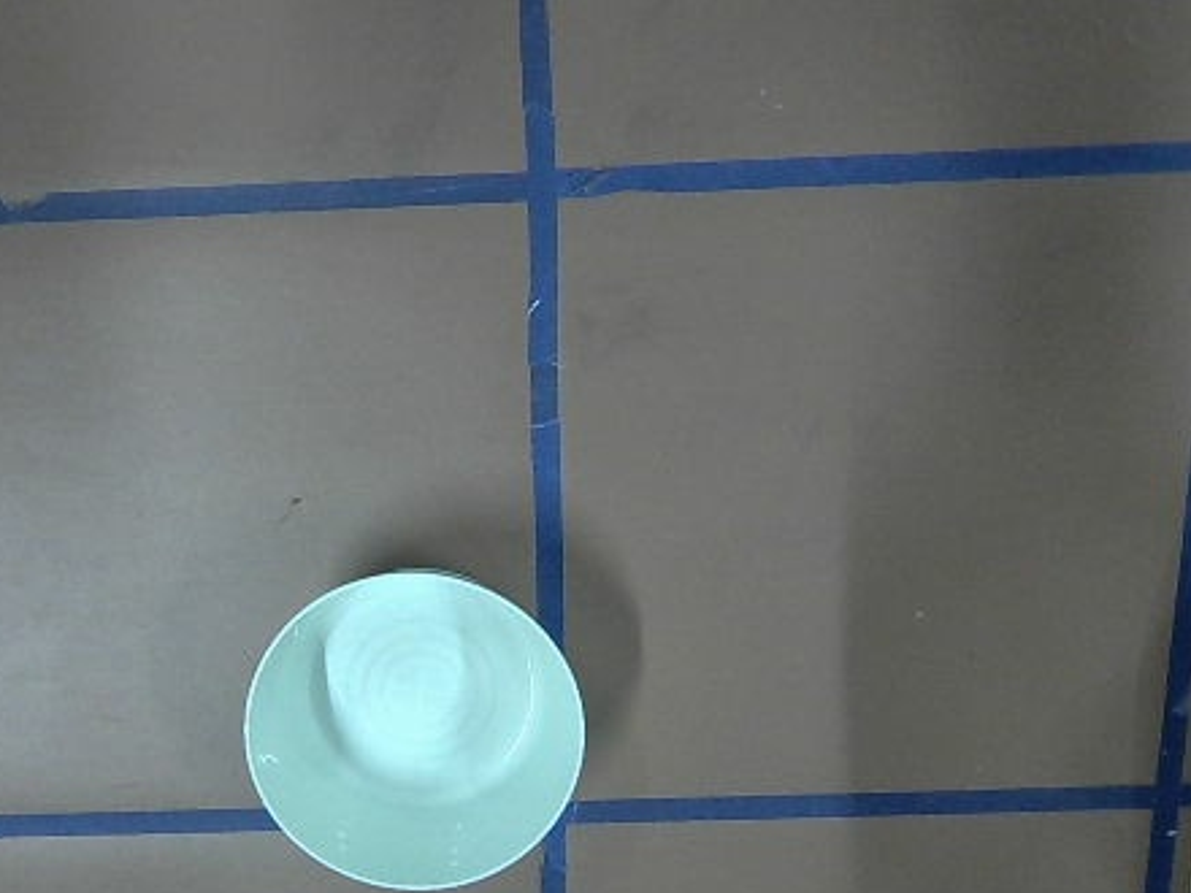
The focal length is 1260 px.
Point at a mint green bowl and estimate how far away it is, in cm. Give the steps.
Pixel: (412, 731)
Edges: (244, 731), (586, 731)
Size in pixels = 586 - 244 = 342 px
True size ≈ 12.0 cm
Distance = focal length · true size / size in pixels = 1260 · 12.0 / 342 = 44.2 cm
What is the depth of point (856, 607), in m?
0.469
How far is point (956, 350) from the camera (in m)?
0.446
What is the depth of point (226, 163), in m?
0.438
